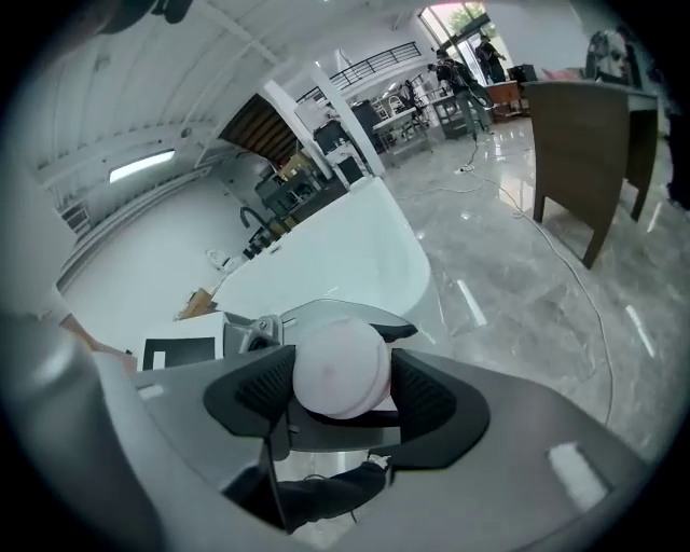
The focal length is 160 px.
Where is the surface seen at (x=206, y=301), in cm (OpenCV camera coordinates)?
(-195.9, 44.7, 187.8)

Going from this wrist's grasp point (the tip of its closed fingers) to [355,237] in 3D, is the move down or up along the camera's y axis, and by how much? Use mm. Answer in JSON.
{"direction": "up", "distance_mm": 220}

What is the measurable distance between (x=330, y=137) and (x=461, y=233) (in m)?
2.872

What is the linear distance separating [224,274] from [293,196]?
2.208 metres

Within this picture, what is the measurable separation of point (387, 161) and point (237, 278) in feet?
10.048

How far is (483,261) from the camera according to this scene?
709 mm

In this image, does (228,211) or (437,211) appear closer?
(437,211)

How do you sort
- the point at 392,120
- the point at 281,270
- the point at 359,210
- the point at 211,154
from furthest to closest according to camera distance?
the point at 211,154 → the point at 392,120 → the point at 281,270 → the point at 359,210

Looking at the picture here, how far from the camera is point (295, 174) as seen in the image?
2405 mm

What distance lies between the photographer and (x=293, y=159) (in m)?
2.587

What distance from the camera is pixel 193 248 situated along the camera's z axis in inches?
104.29

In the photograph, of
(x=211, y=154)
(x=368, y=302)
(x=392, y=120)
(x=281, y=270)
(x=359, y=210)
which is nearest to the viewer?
(x=359, y=210)

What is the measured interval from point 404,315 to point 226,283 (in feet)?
4.684

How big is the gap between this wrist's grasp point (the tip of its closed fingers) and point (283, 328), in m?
0.049

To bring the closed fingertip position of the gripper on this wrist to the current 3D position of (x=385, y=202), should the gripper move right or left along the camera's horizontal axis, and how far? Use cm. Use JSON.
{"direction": "right", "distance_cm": 13.2}

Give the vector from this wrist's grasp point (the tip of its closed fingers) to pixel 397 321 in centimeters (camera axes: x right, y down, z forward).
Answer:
(4.8, -1.1, 1.7)

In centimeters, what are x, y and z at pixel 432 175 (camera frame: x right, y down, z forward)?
(101.5, -109.7, 160.9)

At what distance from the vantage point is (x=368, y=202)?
28.41 inches

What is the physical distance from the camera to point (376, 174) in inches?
104.91

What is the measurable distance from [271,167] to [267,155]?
48.27 inches

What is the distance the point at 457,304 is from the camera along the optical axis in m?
0.668

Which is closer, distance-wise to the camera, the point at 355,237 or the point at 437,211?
the point at 355,237

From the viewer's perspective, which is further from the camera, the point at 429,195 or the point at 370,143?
the point at 370,143

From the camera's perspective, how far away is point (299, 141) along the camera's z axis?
2.704m

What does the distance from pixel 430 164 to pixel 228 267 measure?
3963 mm

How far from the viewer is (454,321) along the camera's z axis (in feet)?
2.065

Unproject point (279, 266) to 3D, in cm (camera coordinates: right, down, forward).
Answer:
(-42.1, -1.9, 100.6)
